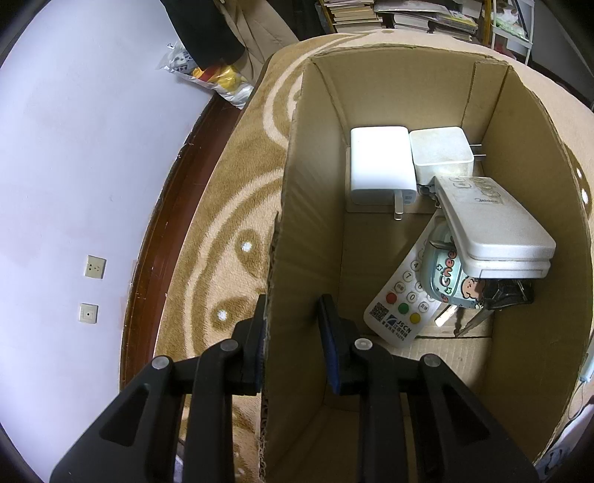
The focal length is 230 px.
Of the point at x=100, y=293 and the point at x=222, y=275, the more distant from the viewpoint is the point at x=100, y=293.
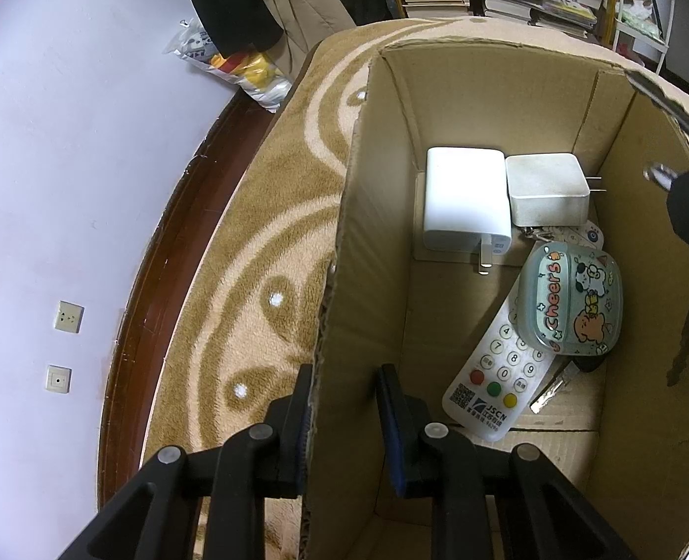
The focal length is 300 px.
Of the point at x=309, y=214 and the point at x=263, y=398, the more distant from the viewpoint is the point at x=309, y=214.
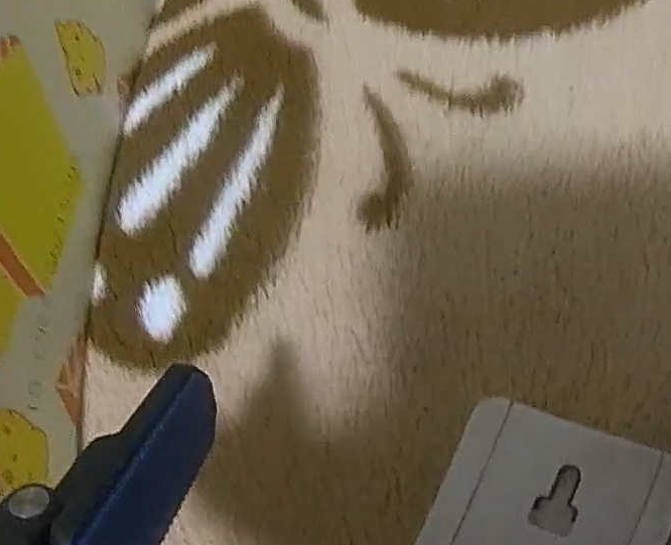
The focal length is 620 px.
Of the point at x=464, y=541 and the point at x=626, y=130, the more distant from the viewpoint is the point at x=626, y=130.
